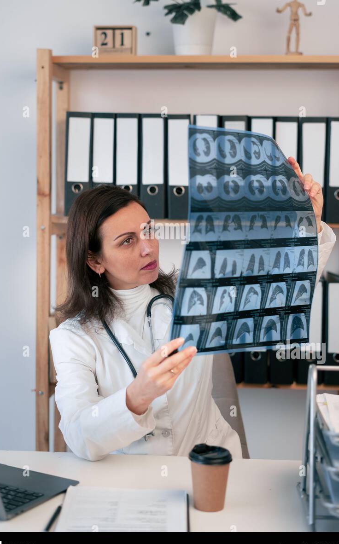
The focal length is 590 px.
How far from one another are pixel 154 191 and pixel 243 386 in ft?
2.59

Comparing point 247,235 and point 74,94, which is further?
point 74,94

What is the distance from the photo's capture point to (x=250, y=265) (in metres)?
1.13

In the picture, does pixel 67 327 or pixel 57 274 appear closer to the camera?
pixel 67 327

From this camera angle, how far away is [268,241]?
1.14 m

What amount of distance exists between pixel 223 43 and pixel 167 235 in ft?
2.57

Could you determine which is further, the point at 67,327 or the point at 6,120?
the point at 6,120

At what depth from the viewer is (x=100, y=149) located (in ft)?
6.76

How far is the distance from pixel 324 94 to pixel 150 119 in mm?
722

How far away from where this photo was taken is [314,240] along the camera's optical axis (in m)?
1.23

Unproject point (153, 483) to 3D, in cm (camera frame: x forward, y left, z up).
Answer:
(108, 3, -38)

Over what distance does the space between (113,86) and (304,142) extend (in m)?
0.81

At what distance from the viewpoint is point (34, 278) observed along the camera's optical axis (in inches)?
94.9

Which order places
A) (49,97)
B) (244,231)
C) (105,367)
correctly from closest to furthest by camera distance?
(244,231) → (105,367) → (49,97)

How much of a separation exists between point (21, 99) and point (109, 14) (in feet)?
1.58

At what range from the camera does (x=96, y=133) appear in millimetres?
2058

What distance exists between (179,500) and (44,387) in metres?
1.23

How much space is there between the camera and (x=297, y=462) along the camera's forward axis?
1177 mm

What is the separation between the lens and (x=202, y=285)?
107 cm

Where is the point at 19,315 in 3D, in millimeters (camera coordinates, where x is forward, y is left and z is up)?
(2424, 615, -180)

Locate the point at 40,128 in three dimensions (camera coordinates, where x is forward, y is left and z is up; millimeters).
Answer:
(2048, 451, 504)

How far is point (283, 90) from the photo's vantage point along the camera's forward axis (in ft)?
7.50

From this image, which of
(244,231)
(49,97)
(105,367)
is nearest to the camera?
(244,231)
